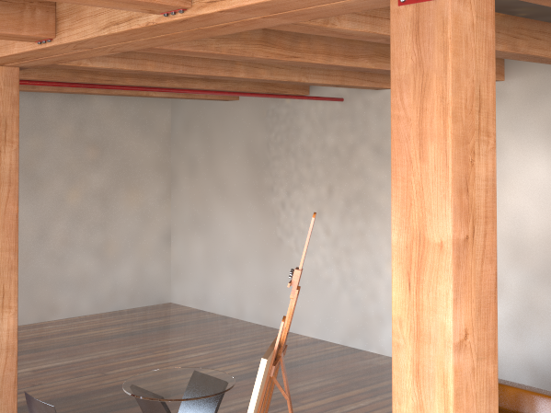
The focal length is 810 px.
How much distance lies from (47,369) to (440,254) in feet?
23.5

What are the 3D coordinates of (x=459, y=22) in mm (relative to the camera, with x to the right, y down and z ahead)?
(682, -680, 2958)

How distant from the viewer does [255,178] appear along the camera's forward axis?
1140 cm

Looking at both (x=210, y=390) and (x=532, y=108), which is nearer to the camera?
(x=210, y=390)

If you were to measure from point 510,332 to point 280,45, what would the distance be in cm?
409

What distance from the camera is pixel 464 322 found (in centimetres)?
305

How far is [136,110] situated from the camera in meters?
12.5

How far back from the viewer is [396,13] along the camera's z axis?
10.2ft

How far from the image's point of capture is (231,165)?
465 inches

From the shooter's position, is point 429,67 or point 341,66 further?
point 341,66

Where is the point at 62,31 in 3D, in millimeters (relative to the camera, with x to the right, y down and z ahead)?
(-1320, -1079, 4983)

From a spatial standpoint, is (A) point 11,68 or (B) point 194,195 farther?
(B) point 194,195

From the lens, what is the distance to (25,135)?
37.3 feet

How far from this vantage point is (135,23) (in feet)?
14.2

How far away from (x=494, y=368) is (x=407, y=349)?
1.14 ft

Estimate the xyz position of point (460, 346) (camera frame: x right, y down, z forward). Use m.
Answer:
(0.68, 0.51, 3.04)

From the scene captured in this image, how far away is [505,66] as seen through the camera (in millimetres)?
8258

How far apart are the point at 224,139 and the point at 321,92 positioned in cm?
211

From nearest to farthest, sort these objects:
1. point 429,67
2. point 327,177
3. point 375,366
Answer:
1. point 429,67
2. point 375,366
3. point 327,177

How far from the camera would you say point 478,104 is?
3.06 metres

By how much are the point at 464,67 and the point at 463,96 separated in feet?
0.35

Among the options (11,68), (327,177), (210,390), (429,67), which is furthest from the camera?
(327,177)

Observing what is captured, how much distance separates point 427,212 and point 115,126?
32.1 feet
